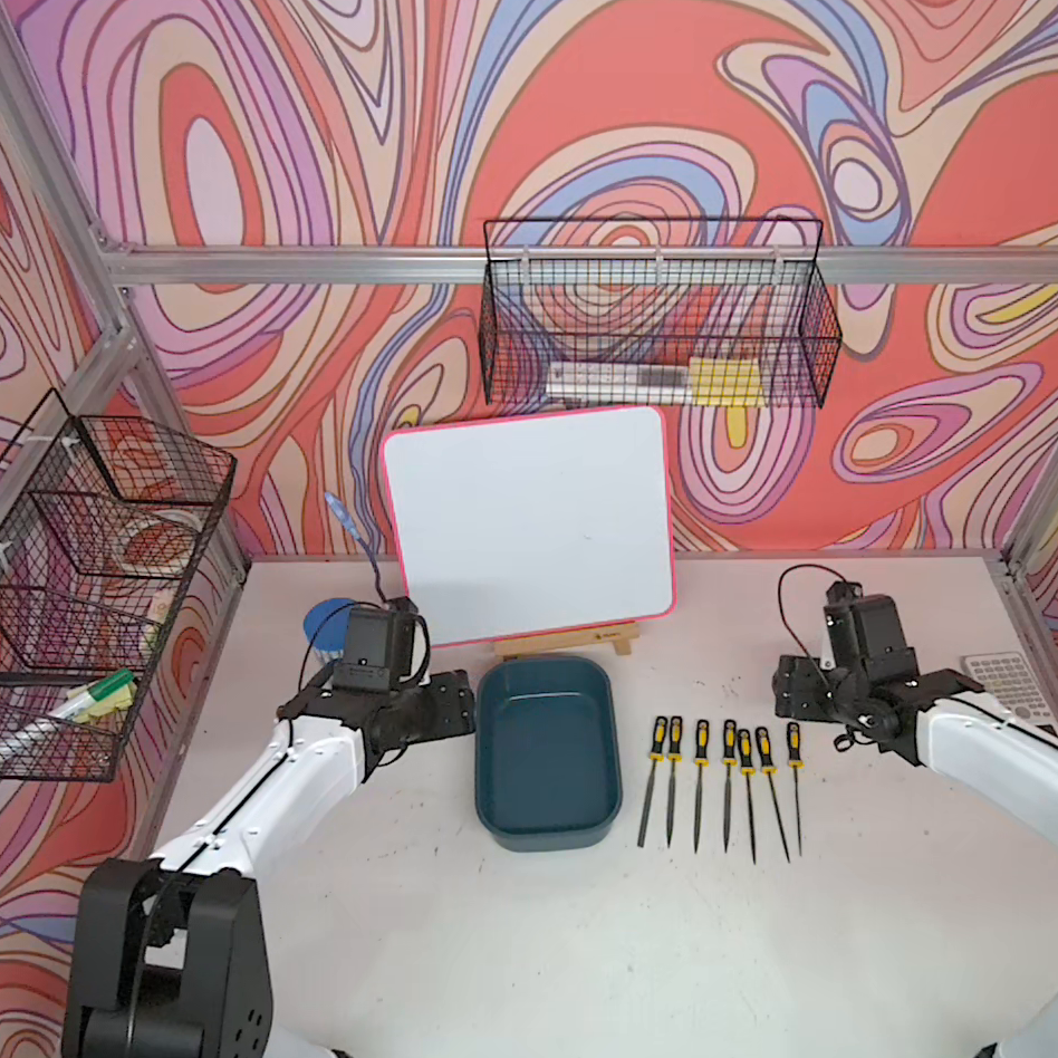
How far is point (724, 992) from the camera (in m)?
0.841
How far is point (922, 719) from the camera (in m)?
0.643
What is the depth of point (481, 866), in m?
0.923
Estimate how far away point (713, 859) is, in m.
0.924
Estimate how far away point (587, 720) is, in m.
1.038
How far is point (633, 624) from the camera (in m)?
1.090
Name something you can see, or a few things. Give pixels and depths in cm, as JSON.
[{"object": "yellow item in basket", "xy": [707, 375], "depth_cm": 92.3}, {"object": "wooden board stand", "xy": [622, 637], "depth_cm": 108.5}]
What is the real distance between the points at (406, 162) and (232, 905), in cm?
76.1
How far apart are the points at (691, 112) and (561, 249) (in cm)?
19.0
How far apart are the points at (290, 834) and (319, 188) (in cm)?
69.8
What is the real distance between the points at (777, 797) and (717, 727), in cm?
11.5
